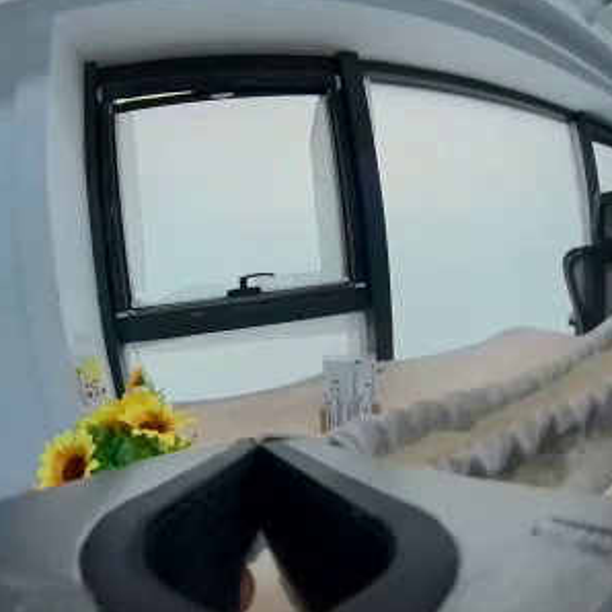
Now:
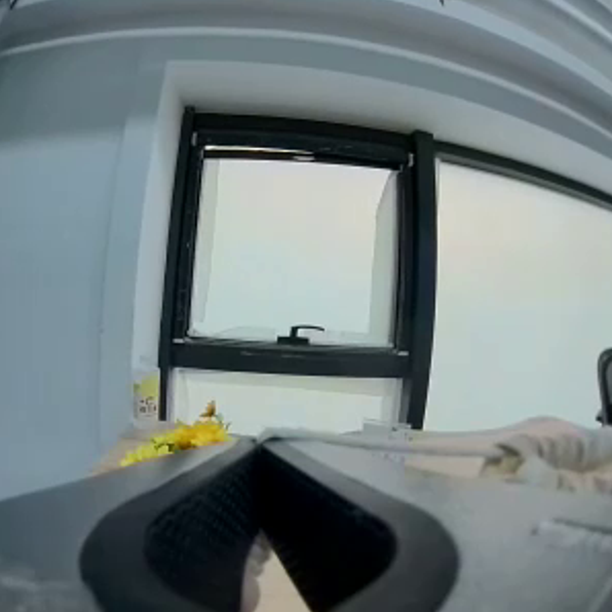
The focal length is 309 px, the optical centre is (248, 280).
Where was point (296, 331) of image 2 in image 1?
[246, 281]
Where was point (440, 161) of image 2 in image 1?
[369, 81]
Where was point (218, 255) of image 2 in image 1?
[148, 216]
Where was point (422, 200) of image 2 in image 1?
[356, 124]
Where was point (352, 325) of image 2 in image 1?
[303, 265]
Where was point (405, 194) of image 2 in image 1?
[337, 119]
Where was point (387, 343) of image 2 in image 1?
[342, 278]
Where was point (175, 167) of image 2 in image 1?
[84, 129]
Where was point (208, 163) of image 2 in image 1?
[120, 118]
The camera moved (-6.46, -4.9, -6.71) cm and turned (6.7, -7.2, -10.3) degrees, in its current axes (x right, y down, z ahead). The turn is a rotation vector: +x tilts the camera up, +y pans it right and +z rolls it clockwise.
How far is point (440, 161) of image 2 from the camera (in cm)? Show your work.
Match in image 1: (369, 81)
Lens distortion: too large to triangulate
Depth by eye ~ 111.2 cm
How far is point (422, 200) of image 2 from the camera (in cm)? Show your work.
Match in image 1: (356, 124)
Lens distortion: too large to triangulate
Depth by eye ~ 104.3 cm
